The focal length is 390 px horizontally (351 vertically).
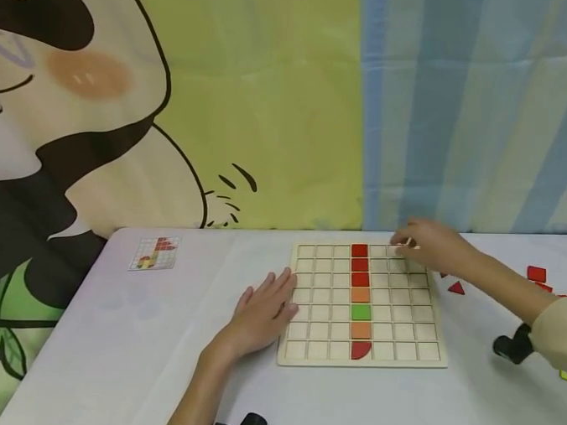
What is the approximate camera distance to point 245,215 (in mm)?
664

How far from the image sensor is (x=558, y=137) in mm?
465

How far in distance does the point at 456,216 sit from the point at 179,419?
0.472 meters

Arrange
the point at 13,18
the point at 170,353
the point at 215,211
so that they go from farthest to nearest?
the point at 215,211, the point at 170,353, the point at 13,18

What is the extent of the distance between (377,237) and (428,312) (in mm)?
161

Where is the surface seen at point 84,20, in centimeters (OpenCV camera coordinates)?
(-20.8, -22.7, 44.8)

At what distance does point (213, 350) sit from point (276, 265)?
7.21 inches

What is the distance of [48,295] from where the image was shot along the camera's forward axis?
0.622 metres

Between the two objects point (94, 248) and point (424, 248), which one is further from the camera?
point (94, 248)

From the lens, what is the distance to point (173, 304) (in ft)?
1.984

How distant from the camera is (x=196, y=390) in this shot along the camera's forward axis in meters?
0.443

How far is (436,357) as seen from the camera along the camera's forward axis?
486mm

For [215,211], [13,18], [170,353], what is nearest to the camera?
[13,18]

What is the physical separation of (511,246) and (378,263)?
22.1 cm

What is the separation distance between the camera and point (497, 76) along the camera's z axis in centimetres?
40.3

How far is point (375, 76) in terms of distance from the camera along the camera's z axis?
1.406 ft

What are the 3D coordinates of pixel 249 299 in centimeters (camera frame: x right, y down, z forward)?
(-4.8, 13.9, 57.9)

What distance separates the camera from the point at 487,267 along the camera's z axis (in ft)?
1.391

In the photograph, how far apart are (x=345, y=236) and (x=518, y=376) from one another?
32.5 centimetres

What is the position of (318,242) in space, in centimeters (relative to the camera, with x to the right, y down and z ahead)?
(5.8, 5.5, 64.3)

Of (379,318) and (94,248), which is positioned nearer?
(379,318)

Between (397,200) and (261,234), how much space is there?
0.788ft

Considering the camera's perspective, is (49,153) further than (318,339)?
Yes
